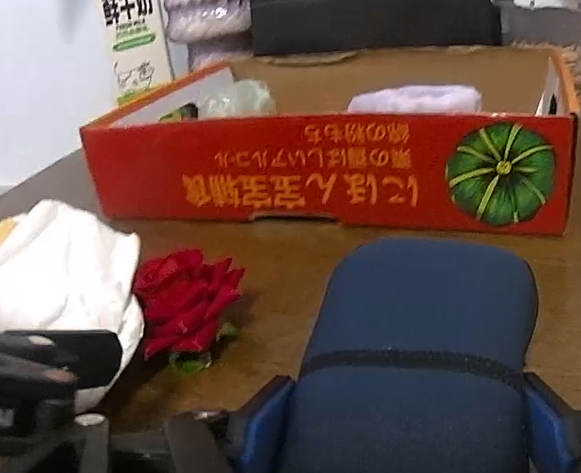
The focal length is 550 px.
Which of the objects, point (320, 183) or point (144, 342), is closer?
point (144, 342)

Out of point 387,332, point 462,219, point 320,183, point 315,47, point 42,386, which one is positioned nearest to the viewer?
point 42,386

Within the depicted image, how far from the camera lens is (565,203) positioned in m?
0.26

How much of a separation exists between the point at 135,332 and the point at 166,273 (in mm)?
31

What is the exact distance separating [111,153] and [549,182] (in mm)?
283

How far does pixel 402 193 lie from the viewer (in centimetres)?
30.0

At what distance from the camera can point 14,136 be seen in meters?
1.05

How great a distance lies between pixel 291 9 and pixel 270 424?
1.651 ft

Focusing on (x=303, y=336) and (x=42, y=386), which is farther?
(x=303, y=336)

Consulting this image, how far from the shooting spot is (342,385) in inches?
4.88

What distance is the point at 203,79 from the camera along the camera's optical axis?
1.682 ft

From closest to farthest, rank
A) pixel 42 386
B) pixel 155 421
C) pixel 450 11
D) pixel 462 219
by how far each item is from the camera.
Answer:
1. pixel 42 386
2. pixel 155 421
3. pixel 462 219
4. pixel 450 11

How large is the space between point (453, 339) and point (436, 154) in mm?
169

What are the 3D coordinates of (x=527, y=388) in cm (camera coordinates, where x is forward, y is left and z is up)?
(11.8, -5.6, -3.7)

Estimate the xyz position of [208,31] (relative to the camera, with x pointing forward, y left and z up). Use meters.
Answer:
(0.579, 0.099, 0.226)

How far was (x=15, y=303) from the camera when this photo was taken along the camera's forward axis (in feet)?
0.68

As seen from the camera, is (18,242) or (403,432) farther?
(18,242)

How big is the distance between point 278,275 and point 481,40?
314mm

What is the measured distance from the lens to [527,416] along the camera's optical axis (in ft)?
0.36

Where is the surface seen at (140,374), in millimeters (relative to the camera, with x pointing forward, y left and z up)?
(234, 69, -60)

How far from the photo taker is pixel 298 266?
29.6 cm

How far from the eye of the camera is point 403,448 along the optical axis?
108 mm

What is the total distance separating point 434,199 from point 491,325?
169mm
